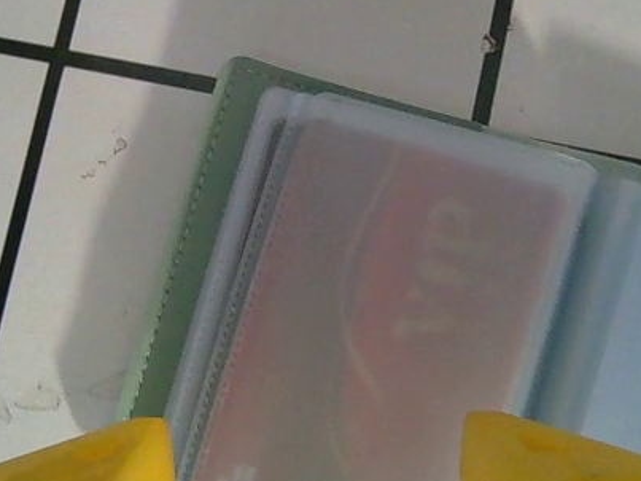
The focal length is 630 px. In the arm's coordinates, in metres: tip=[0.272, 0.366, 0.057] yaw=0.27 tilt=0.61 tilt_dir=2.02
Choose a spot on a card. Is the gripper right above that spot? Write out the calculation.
Card: pixel (412, 324)
Spot straight below the gripper: (333, 412)
Gap right in the image ≈ 0.016 m
Gap up in the image ≈ 0.017 m
Image right, in the arm's axes = (cos(yaw), sin(yaw)) = (cos(0.27), sin(0.27)) = (0.964, 0.267)
Image up, in the arm's axes = (-sin(yaw), cos(yaw)) = (-0.267, 0.964)
Move = gap right · image right + gap up · image up = 0.016 · (0.964, 0.267) + 0.017 · (-0.267, 0.964) = (0.011, 0.021) m
Goal = tip + move = (0.272, 0.366) + (0.011, 0.021) = (0.283, 0.387) m
Distance to move = √(0.011² + 0.021²) = 0.024 m
Lined up (within 0.02 m)? 0.024 ≥ 0.02, so no
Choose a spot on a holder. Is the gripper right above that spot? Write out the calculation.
Holder: pixel (202, 228)
Spot straight below the gripper: (333, 412)
Gap right in the image ≈ -0.030 m
Gap up in the image ≈ 0.039 m
Image right, in the arm's axes = (cos(yaw), sin(yaw)) = (cos(0.27), sin(0.27)) = (0.964, 0.267)
Image up, in the arm's axes = (-sin(yaw), cos(yaw)) = (-0.267, 0.964)
Move = gap right · image right + gap up · image up = -0.030 · (0.964, 0.267) + 0.039 · (-0.267, 0.964) = (-0.039, 0.030) m
Goal = tip + move = (0.272, 0.366) + (-0.039, 0.030) = (0.233, 0.396) m
Distance to move = √((-0.039)² + 0.030²) = 0.049 m
Lined up (within 0.02 m)? 0.049 ≥ 0.02, so no
